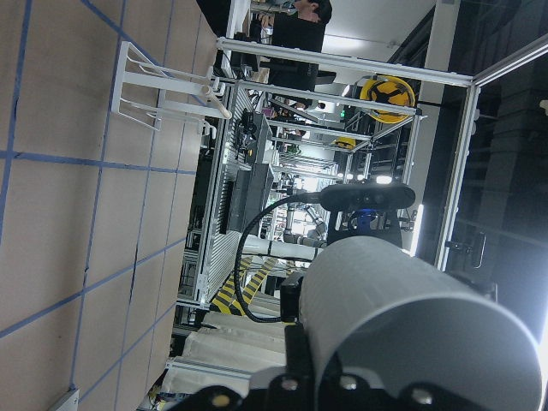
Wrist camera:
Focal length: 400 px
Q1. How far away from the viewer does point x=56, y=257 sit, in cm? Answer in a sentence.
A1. Point x=56, y=257 lies at roughly 62.7 centimetres from the camera.

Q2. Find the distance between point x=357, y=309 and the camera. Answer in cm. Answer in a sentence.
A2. Measured from the camera, point x=357, y=309 is 13.3 centimetres away.

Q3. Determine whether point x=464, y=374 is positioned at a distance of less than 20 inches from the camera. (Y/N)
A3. Y

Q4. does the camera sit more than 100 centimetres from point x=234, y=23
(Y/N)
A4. Y

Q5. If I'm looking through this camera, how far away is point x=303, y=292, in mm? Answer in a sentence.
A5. The depth of point x=303, y=292 is 193 millimetres.

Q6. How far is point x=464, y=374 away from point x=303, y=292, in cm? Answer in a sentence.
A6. The Euclidean distance from point x=464, y=374 to point x=303, y=292 measures 7.8 centimetres.

